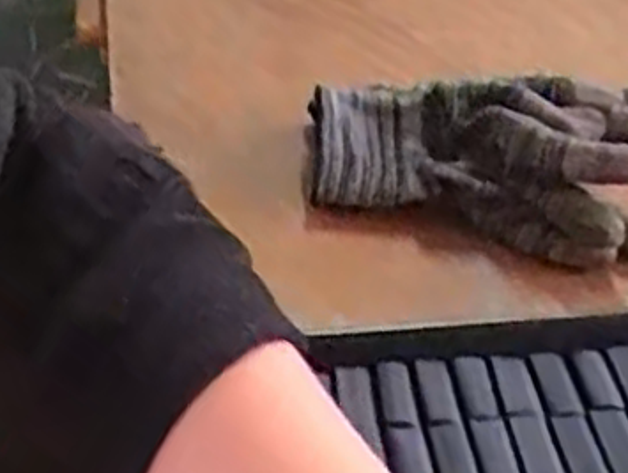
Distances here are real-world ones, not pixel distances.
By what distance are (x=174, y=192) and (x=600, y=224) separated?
0.745 ft

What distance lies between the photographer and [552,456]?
1.282ft

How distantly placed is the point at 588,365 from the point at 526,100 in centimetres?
14.4

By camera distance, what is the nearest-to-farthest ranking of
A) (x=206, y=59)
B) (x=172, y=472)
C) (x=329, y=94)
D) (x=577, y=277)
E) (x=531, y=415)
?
(x=172, y=472) < (x=531, y=415) < (x=577, y=277) < (x=329, y=94) < (x=206, y=59)

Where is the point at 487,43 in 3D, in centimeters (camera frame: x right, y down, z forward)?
(9.9, -11.0, 64.1)

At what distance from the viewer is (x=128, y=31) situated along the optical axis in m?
0.648

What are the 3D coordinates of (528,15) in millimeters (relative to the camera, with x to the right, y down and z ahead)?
(135, -140, 712)

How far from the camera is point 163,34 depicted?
2.154ft

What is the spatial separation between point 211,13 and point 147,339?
43.8cm

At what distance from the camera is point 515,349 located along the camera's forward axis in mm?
435

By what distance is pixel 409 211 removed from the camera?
20.52 inches

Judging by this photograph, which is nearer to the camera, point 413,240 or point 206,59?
point 413,240

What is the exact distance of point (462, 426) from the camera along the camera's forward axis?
407 millimetres

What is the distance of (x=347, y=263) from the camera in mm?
525

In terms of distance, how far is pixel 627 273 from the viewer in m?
0.501

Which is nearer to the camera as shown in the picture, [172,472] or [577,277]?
[172,472]

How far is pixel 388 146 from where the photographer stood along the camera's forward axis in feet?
1.769

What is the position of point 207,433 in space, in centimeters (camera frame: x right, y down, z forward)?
(-2.6, 4.8, 26.7)

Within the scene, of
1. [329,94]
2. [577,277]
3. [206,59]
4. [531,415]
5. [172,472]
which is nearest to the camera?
[172,472]

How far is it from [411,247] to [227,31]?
234 millimetres

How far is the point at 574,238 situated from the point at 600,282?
0.024m

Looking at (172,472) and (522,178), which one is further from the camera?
(522,178)

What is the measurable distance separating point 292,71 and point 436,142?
4.75 inches
